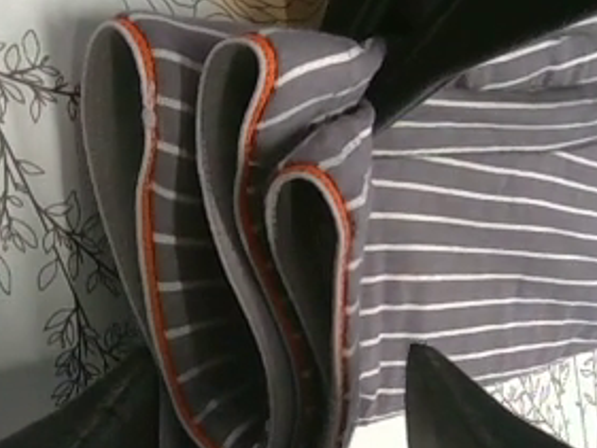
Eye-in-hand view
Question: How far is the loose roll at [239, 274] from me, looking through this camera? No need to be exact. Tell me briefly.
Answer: 12 centimetres or so.

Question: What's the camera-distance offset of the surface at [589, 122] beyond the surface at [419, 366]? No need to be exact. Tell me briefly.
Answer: 7 centimetres more distance.

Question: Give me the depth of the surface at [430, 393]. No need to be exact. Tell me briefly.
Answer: Approximately 12 centimetres.

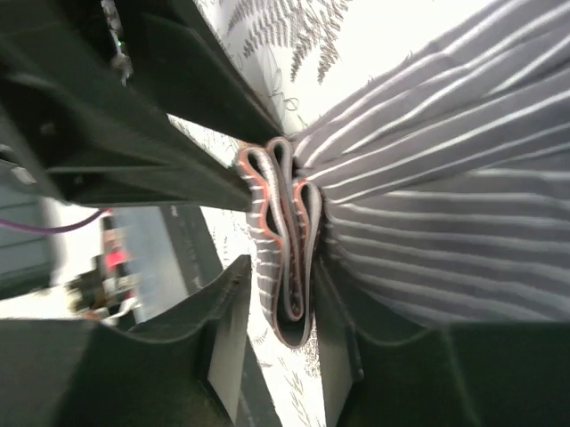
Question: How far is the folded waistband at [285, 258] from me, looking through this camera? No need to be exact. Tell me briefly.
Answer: 14 centimetres or so.

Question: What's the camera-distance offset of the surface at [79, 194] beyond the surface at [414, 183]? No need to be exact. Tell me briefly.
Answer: 3 centimetres more distance.

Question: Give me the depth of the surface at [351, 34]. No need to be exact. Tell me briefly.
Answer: Approximately 13 centimetres.

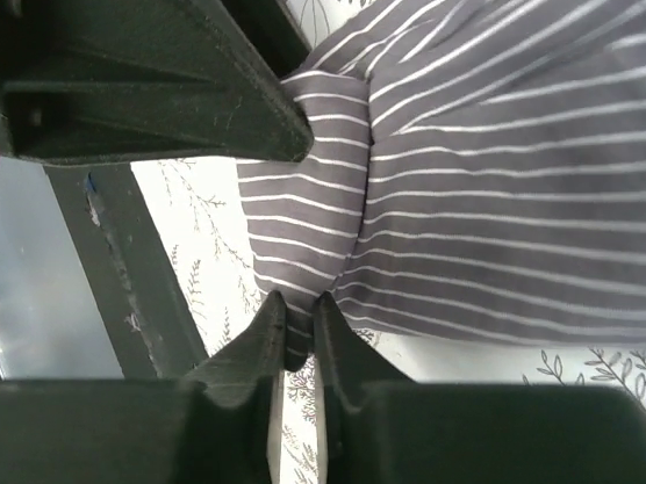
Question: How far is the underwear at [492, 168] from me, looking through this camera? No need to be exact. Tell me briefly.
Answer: 12 centimetres or so.

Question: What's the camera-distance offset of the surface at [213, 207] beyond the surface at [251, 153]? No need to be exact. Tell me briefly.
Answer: 8 centimetres more distance.

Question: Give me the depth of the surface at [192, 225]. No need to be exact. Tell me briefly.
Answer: Approximately 23 centimetres.

